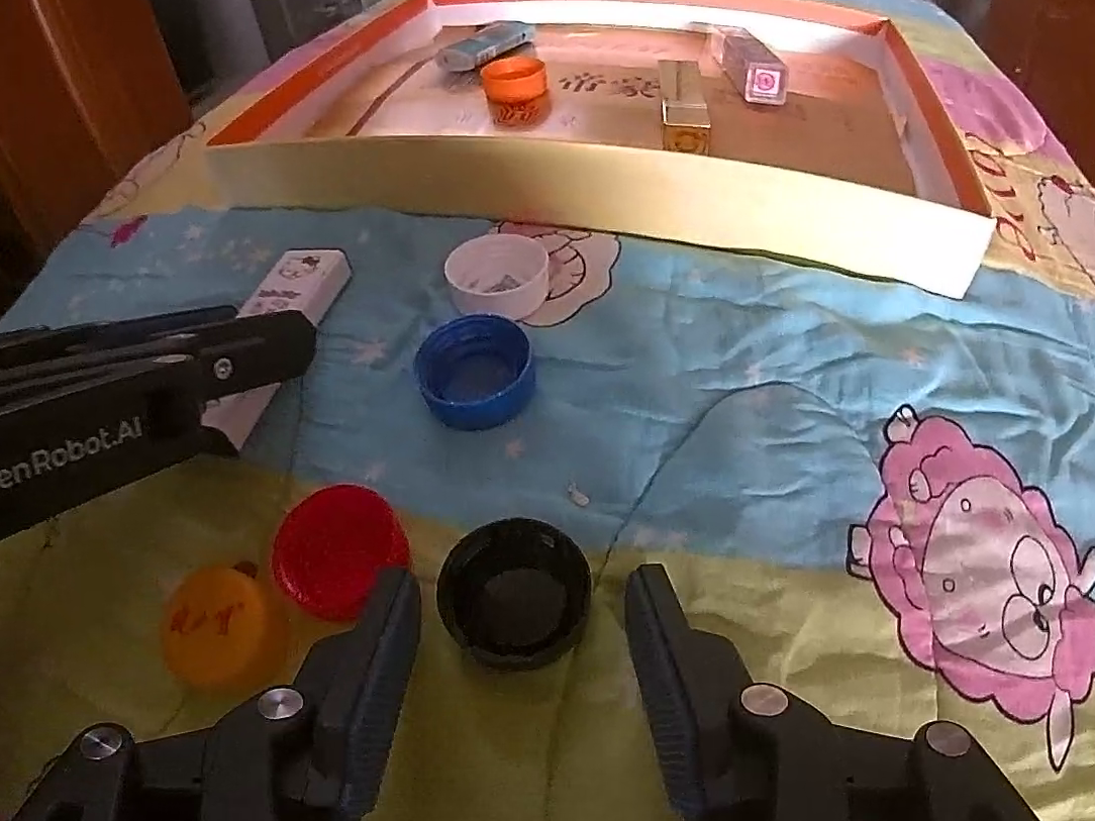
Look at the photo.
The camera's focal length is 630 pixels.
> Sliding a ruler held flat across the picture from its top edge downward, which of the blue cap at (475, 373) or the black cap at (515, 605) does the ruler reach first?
the blue cap
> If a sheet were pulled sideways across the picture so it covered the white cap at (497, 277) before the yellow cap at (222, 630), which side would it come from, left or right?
right
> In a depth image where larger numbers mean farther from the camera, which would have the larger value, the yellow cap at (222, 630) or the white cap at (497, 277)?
the white cap
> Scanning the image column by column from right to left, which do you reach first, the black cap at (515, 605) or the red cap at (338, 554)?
the black cap
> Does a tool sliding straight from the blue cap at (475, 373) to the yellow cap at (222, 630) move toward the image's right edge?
no
